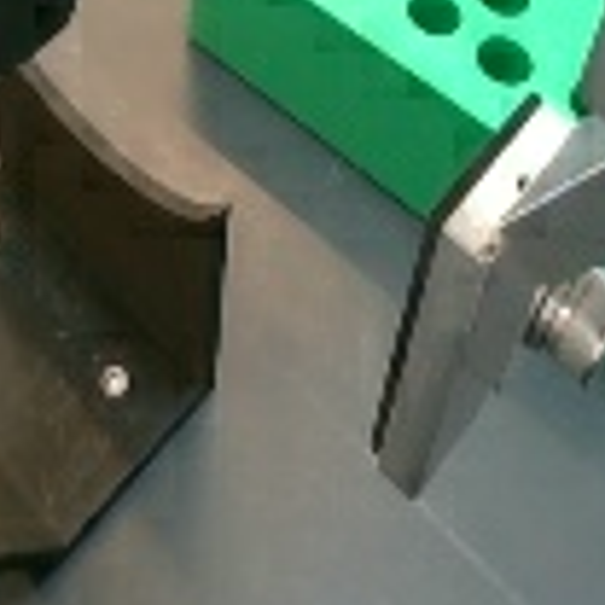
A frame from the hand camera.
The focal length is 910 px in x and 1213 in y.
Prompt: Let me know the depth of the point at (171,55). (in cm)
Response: Looks like 42.8 cm.

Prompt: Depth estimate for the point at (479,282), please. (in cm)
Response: 11.6 cm.

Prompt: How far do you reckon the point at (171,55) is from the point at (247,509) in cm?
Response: About 18.3 cm.

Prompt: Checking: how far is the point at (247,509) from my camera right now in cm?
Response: It's roughly 32.2 cm from the lens.

